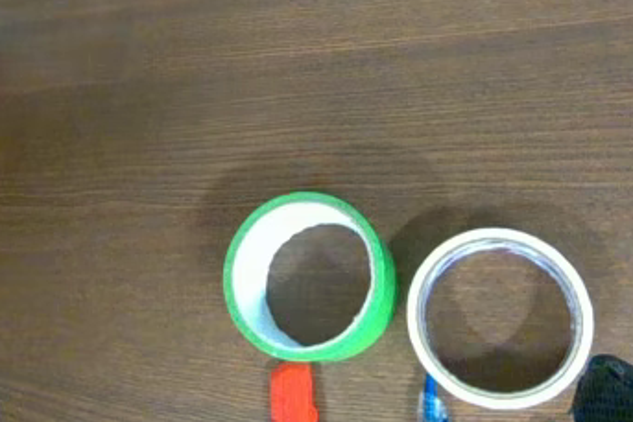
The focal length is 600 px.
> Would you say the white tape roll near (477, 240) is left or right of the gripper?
Going by the photo, right.
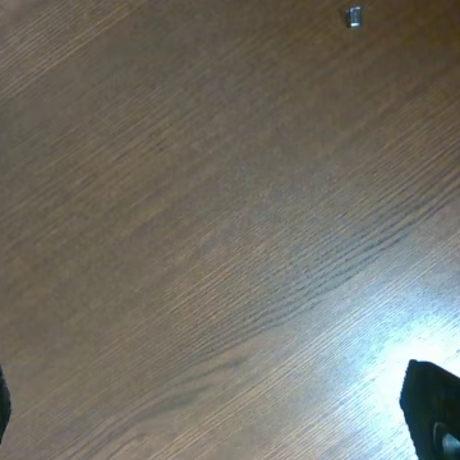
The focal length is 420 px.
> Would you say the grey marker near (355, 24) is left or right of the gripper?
Going by the photo, right.
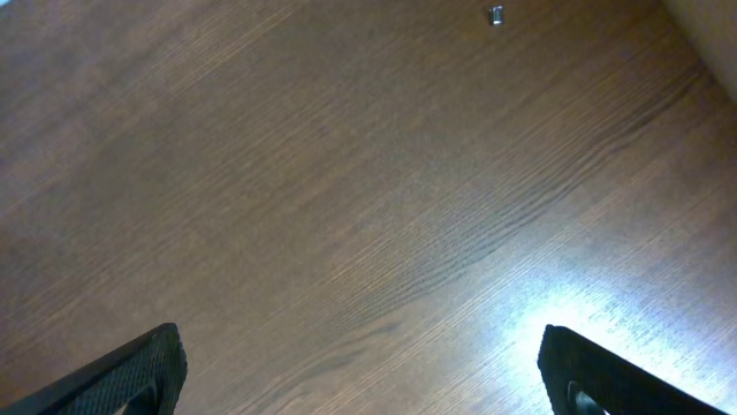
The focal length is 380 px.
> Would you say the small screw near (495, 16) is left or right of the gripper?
Going by the photo, right.
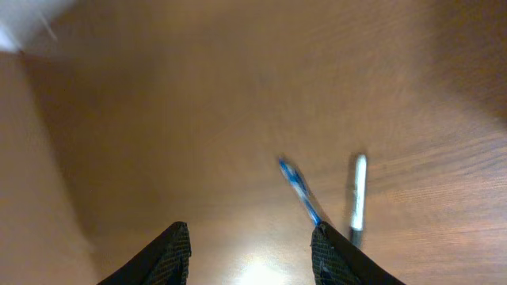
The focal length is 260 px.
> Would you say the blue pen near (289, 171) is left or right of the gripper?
Going by the photo, right.
